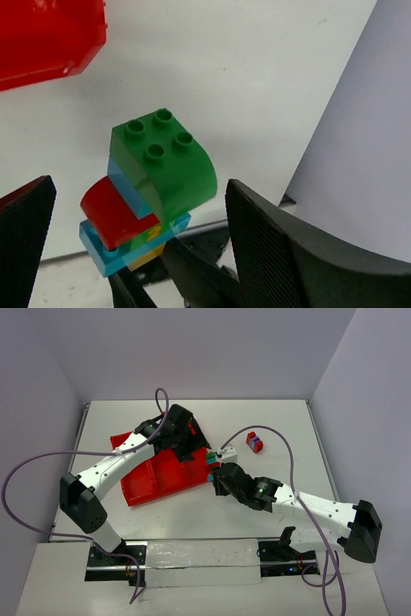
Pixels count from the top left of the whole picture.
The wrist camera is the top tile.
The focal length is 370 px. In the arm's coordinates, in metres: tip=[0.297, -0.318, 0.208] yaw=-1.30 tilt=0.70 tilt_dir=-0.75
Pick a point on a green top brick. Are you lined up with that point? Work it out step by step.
Green top brick: pixel (163, 158)
Going straight down, the gripper lands at: (17, 69)
Gap right in the picture ~ 0.017 m
Gap up in the picture ~ 0.002 m
Picture right, in the arm's axes = (cos(yaw), sin(yaw)) = (cos(-1.30), sin(-1.30)) = (0.267, -0.964)
Picture up, in the arm's axes = (-sin(yaw), cos(yaw)) = (0.964, 0.267)
Move = gap right * picture right + gap up * picture up = 0.017 * (0.267, -0.964) + 0.002 * (0.964, 0.267) = (0.006, -0.016) m
New position = tip + move = (0.297, -0.318) + (0.006, -0.016) = (0.303, -0.334) m
Distance to move = sqrt(0.006**2 + (-0.016)**2) = 0.017 m
Lined up (within 0.02 m)? 0.017 < 0.02, so yes
